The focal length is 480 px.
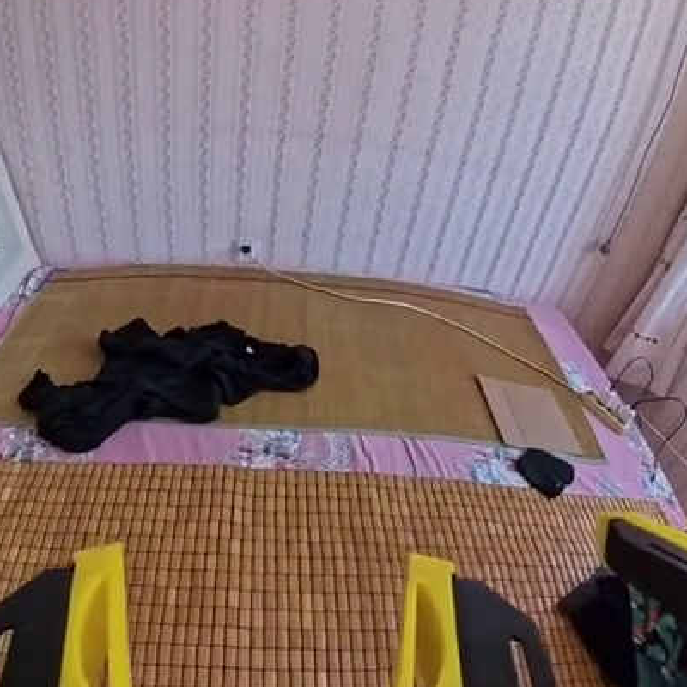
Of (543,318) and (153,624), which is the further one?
(543,318)

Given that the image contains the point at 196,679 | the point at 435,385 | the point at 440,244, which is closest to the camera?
the point at 196,679

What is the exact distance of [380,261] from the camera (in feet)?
5.944

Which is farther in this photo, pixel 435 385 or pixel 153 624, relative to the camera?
pixel 435 385

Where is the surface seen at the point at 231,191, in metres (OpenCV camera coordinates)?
(-0.350, -0.522, 1.615)

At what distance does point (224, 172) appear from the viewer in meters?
1.581

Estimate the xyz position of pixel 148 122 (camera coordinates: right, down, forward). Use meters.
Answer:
(-0.564, -0.740, 1.447)

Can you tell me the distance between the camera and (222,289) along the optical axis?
1.572m

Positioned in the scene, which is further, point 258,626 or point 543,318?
point 543,318

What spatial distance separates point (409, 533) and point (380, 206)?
1.150 meters

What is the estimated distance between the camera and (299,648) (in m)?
0.684

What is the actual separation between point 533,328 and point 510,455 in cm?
70.6

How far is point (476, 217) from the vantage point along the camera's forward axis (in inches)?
69.04

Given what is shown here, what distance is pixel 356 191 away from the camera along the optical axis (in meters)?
1.670

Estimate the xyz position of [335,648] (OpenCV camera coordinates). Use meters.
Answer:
(-0.002, 0.501, 0.695)

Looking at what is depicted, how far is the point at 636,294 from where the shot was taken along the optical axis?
1.927 m

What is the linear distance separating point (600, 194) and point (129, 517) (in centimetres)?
186.2

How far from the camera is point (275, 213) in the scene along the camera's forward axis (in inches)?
66.07

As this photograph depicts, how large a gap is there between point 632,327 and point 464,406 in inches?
42.97

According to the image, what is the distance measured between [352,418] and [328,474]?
20.0cm

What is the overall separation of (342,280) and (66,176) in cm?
100.0

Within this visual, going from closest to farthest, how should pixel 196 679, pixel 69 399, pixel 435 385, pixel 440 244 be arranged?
pixel 196 679 < pixel 69 399 < pixel 435 385 < pixel 440 244

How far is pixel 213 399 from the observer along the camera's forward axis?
43.59 inches
